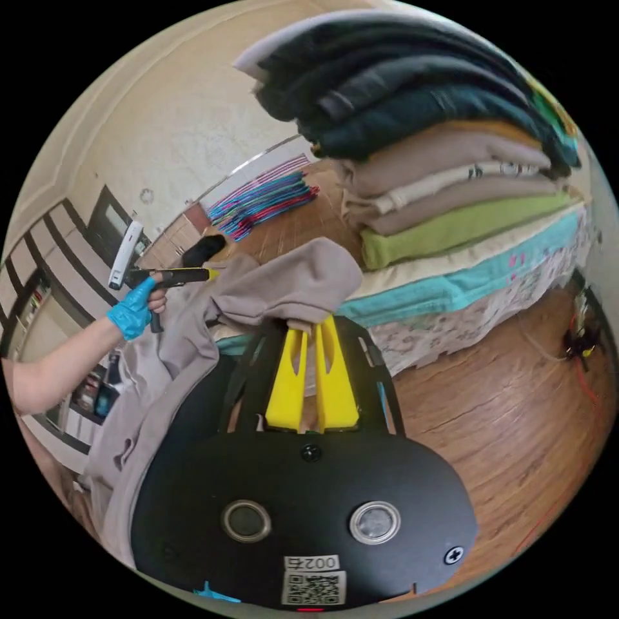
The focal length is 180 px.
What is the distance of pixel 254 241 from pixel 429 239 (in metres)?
0.787

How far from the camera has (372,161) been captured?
239 mm

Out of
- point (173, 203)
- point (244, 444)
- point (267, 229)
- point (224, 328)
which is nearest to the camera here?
point (244, 444)

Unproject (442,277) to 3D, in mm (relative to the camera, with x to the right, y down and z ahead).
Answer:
(299, -81, 344)

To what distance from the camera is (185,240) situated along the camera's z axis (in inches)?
112.80

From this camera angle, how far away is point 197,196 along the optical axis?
2877 mm

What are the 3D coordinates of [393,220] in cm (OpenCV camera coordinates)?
(16.8, -18.9, 32.0)

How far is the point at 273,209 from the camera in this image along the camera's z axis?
39.08 inches

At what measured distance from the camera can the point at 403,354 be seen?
557 millimetres

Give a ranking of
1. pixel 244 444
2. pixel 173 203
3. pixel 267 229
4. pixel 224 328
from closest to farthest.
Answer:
pixel 244 444 < pixel 224 328 < pixel 267 229 < pixel 173 203

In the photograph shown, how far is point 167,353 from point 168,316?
12.12 inches

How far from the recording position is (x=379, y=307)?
0.381 metres

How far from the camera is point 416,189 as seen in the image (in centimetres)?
27.8

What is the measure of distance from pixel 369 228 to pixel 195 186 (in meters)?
4.211

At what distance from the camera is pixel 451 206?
0.276 m

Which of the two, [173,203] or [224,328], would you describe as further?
[173,203]

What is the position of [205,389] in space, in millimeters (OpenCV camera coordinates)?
(-240, 174, 346)

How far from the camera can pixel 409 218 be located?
1.017ft

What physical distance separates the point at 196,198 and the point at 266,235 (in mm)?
3638

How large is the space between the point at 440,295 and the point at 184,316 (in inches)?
31.08

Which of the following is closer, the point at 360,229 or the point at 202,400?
the point at 202,400

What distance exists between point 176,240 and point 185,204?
3.050ft

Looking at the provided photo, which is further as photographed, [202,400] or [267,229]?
[267,229]
